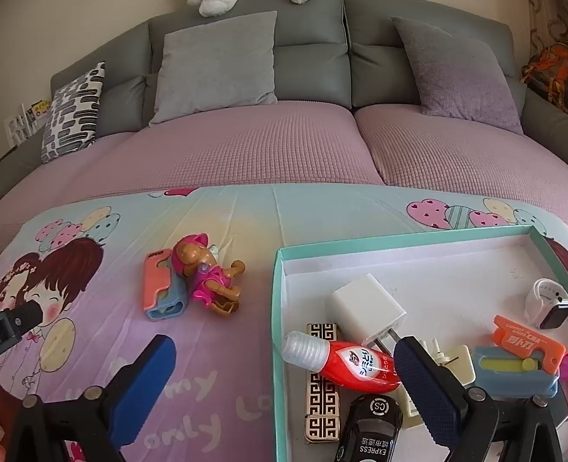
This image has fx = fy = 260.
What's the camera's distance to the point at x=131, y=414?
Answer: 5.9cm
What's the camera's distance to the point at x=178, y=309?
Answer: 20.1cm
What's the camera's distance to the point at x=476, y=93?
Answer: 54.4cm
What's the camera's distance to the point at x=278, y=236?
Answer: 25.8cm
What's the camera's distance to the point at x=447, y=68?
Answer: 55.2cm
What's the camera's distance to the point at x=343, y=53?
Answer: 74.3cm
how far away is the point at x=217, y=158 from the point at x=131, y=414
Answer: 42.4cm
